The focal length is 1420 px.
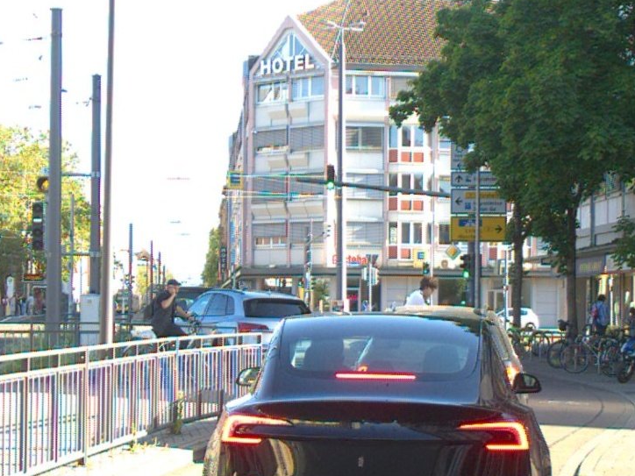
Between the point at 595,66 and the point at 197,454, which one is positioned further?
the point at 595,66

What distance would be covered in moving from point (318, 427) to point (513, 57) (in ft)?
90.2

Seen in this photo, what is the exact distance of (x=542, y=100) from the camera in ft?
91.1

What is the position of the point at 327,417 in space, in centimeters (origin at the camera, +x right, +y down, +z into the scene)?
(5, 84, 696)

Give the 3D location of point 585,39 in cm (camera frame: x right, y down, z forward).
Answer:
(592, -417, 3166)

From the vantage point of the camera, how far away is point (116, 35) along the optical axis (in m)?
13.0

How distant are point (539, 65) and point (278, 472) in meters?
27.6

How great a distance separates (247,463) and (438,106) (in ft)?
106

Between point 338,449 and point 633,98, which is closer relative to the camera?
point 338,449

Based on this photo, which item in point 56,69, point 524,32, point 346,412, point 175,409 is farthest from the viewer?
point 524,32

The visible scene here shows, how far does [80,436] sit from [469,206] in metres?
38.8

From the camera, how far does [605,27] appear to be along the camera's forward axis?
27.7 meters

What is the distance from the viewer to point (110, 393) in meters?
12.2

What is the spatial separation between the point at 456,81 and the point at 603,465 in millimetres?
24646

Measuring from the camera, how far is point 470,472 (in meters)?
6.79

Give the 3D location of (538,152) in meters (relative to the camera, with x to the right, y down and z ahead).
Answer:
(4.38, -1.62, 28.32)

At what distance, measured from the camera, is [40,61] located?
27879mm

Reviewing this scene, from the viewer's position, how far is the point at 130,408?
12.8m

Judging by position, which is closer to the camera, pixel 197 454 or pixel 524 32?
pixel 197 454

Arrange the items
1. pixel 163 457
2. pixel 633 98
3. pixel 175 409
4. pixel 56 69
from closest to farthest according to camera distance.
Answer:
pixel 163 457, pixel 175 409, pixel 56 69, pixel 633 98

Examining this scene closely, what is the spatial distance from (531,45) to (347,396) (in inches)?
1003

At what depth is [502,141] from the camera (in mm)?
34551

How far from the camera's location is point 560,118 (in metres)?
27.7
